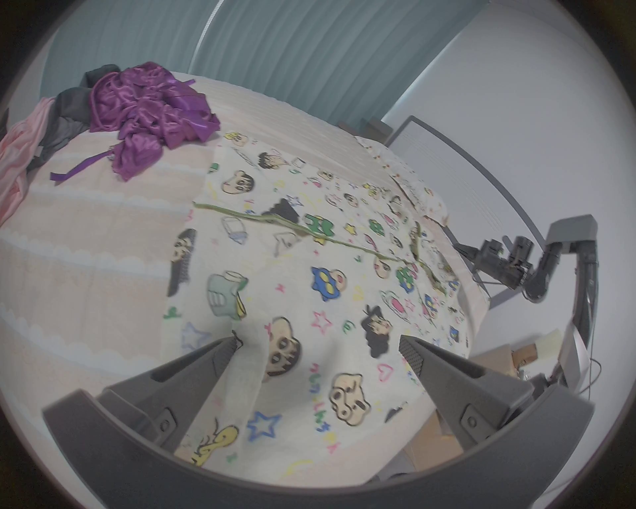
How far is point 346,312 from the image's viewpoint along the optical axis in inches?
7.04

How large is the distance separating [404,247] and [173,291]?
0.41m

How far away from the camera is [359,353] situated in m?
0.16

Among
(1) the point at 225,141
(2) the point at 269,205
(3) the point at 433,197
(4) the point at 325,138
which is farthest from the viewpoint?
(3) the point at 433,197

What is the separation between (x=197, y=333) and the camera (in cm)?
9.9

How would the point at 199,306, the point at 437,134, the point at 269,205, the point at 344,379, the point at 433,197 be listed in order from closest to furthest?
the point at 199,306 < the point at 344,379 < the point at 269,205 < the point at 433,197 < the point at 437,134

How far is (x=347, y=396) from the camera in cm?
12.3

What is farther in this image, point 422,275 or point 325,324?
point 422,275

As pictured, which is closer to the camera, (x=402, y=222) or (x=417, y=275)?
(x=417, y=275)

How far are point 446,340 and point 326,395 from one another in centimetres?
26.7

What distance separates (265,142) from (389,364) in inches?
17.84

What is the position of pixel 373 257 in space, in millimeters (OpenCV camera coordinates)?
(88, 6, 260)

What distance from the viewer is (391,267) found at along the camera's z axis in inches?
10.96

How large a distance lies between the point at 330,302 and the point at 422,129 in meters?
1.55

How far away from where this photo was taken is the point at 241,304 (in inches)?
5.06

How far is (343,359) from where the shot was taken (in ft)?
0.47

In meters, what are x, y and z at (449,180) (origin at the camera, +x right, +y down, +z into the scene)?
(0.854, -0.477, 0.879)

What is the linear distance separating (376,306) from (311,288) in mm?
99

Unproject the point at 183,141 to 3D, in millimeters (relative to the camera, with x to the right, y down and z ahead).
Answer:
(-219, -185, 204)

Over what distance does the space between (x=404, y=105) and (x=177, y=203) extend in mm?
1869

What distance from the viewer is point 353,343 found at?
6.28 inches

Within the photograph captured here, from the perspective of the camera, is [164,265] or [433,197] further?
[433,197]

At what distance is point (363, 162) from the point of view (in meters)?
0.71
